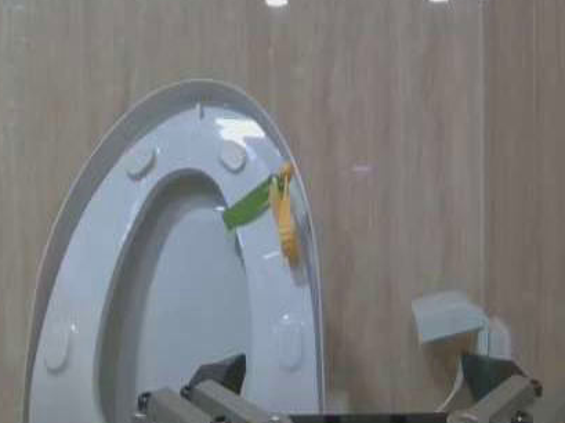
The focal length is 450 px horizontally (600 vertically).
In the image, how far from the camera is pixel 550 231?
615mm

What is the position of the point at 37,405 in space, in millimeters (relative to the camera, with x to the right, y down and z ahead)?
(-304, 183, 590)

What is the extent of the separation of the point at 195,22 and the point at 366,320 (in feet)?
1.871

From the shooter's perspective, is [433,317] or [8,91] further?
[8,91]

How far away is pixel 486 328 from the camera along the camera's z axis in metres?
0.713

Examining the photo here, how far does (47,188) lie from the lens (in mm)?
989

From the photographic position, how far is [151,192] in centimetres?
64.8

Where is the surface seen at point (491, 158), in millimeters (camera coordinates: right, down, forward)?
(414, -80, 835)

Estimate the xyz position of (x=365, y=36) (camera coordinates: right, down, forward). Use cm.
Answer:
(17.0, -26.5, 88.8)

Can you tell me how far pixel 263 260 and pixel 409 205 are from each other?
0.400 m

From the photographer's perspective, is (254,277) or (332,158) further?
(332,158)

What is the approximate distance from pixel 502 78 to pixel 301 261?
0.525 m

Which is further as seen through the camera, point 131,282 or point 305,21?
point 305,21

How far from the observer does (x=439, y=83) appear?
0.861 metres

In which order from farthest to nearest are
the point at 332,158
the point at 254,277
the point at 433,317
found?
the point at 332,158 > the point at 433,317 > the point at 254,277

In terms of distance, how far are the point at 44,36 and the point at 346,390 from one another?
0.821 meters

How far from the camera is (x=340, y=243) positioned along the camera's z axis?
885mm

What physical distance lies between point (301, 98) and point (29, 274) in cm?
63.2

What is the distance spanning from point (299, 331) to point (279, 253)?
0.080 m

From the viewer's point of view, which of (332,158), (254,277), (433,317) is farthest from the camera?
(332,158)

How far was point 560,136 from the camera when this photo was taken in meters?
0.584

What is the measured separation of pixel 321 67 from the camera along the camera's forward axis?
2.957ft

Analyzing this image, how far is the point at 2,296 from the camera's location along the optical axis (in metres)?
1.001
